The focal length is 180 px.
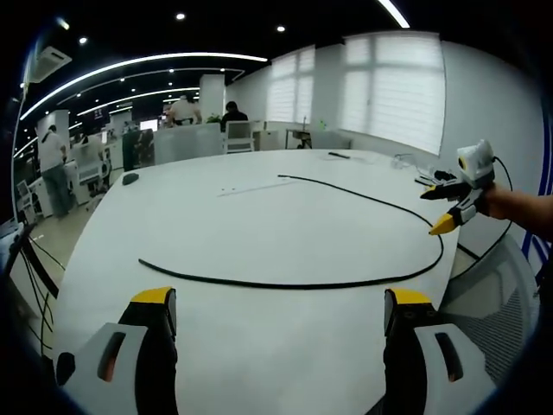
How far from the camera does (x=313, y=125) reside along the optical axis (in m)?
3.336

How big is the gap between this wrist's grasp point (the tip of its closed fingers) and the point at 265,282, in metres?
0.151

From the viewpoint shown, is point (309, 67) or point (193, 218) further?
point (309, 67)

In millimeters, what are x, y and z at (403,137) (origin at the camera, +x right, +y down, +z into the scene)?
(1716, -993, 1962)

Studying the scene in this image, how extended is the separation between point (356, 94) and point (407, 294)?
10.467 ft

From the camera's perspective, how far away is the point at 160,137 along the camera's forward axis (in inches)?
34.57

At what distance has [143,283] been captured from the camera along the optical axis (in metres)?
0.215

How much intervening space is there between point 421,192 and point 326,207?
626 mm

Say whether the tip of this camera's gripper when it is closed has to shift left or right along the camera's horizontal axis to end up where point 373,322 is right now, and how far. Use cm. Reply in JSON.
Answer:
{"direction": "right", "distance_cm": 12.5}

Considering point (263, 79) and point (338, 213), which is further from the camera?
point (263, 79)

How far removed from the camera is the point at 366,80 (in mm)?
2105

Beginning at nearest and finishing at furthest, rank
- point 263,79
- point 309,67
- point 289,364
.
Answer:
point 289,364
point 309,67
point 263,79

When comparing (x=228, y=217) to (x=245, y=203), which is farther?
(x=245, y=203)

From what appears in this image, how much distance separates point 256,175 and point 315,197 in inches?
11.07

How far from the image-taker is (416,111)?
5.456ft

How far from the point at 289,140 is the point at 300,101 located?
3.240 feet

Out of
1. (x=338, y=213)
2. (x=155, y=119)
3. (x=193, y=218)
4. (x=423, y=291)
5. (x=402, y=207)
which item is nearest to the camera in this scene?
(x=423, y=291)

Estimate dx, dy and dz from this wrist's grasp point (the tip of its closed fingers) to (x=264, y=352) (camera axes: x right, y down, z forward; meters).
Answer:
(-0.020, 0.103, 0.043)

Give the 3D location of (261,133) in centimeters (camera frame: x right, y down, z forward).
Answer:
(-34.6, -145.4, 331.8)

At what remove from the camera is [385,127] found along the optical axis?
214.2 cm

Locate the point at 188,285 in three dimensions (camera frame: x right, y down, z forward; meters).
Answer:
(-0.135, 0.115, 0.232)

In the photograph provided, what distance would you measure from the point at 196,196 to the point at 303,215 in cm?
31.7

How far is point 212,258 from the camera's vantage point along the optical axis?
11.43 inches

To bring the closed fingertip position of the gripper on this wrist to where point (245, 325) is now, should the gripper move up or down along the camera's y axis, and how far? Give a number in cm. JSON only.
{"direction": "down", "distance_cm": 8.5}

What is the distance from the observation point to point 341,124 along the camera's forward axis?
2792 mm

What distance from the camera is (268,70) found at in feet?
13.437

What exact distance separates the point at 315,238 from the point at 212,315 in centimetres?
24.5
